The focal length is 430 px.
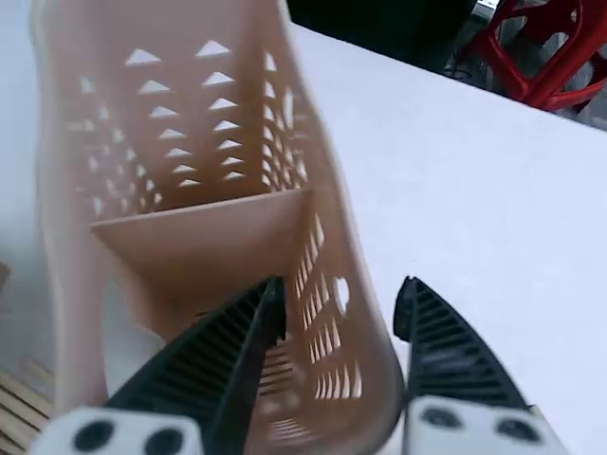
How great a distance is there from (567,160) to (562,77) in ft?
3.160

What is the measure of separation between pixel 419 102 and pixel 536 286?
163 mm

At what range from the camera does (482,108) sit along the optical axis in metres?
0.349

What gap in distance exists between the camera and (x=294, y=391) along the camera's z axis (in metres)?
0.229

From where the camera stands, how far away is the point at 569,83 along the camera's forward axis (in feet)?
4.319

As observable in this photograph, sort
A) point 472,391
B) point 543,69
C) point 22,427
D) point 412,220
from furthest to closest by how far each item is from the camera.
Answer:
point 543,69, point 412,220, point 22,427, point 472,391

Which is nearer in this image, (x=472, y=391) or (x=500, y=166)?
(x=472, y=391)

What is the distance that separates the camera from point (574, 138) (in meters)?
0.351

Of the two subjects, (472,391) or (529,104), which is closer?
(472,391)

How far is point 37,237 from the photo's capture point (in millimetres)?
260

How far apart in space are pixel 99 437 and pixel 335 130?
276 millimetres

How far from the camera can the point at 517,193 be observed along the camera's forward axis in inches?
12.65

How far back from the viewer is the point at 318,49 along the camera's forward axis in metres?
0.349

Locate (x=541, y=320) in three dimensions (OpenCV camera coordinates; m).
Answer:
(0.150, 0.062, 0.285)

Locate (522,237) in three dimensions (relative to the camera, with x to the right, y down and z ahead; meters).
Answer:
(0.149, 0.007, 0.307)

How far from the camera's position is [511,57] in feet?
4.337

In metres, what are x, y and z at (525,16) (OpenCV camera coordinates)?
(0.668, -0.668, 1.354)

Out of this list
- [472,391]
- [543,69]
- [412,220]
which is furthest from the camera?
[543,69]

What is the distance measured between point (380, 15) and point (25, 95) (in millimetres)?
463

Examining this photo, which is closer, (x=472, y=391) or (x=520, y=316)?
(x=472, y=391)

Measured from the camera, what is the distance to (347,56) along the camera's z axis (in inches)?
13.81

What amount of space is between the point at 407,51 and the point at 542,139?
0.363 metres

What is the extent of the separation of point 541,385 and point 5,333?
1.040 ft
